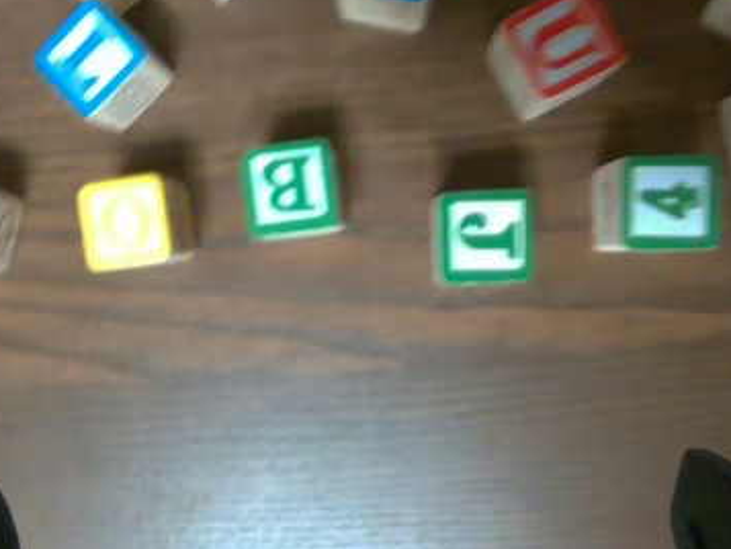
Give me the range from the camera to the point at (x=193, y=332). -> 10.1 inches.
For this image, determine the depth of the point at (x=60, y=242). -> 10.1 inches.
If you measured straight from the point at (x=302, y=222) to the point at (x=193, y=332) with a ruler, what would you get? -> 2.7 inches.
